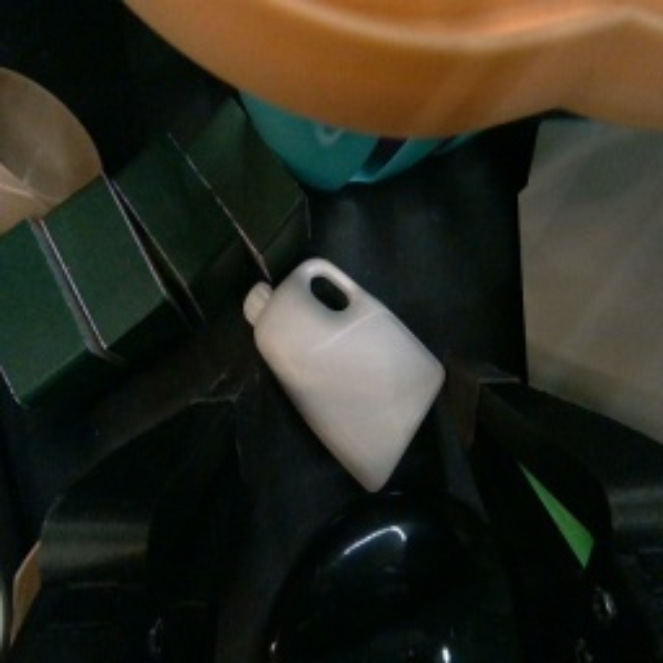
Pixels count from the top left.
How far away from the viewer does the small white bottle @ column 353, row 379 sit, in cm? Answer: Looks like 13.4 cm.
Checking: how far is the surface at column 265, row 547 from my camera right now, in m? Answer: Looks like 0.143 m.
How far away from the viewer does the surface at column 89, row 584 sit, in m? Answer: Roughly 0.070 m.
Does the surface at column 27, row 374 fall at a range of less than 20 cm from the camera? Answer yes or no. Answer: Yes.
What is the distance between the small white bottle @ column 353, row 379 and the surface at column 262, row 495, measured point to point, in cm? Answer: Looks like 4.7 cm.
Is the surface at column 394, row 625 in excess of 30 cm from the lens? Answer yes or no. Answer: No.
